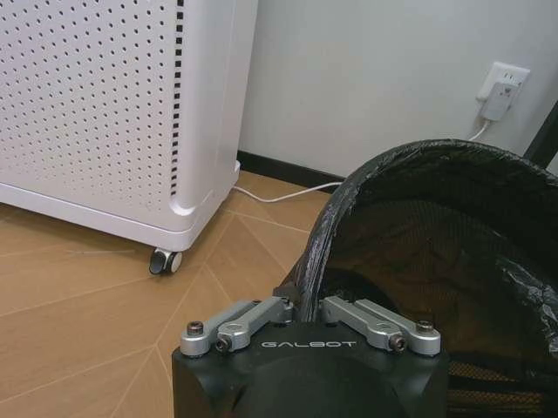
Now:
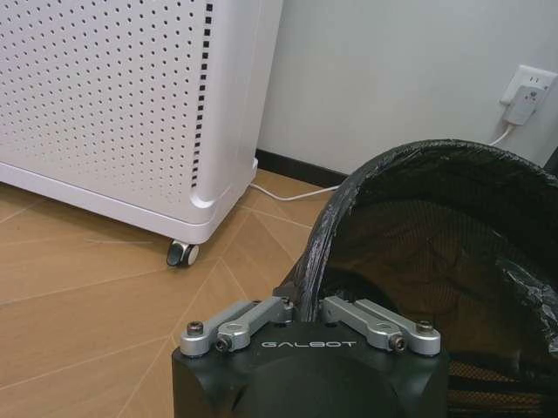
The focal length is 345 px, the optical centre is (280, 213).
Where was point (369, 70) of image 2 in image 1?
[348, 70]
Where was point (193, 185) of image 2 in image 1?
[173, 192]
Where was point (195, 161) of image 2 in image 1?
[174, 169]
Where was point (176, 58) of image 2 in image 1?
[149, 67]
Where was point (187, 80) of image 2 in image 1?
[161, 88]
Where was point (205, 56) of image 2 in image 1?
[178, 63]
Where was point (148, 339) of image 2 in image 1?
[132, 350]
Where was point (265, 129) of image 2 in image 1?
[247, 131]
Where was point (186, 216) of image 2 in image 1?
[167, 224]
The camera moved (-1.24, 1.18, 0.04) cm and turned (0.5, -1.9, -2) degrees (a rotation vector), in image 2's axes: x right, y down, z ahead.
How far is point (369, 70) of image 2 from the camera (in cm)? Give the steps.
Same point in image 1: (348, 70)
Lens distortion: small
Corrected for the turn = (348, 70) rotated by (-0.5, 1.9, 2) degrees = (365, 75)
Shift in y = 75 - 70 = 5 px, too small to triangulate
Depth ~ 85.6 cm
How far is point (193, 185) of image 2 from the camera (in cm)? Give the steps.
Same point in image 1: (173, 192)
Lens distortion: small
Corrected for the turn = (173, 192) rotated by (-0.5, 1.9, 2) degrees = (186, 192)
Shift in x = 186 - 193 = -7 px, too small to triangulate
Depth ~ 55.5 cm
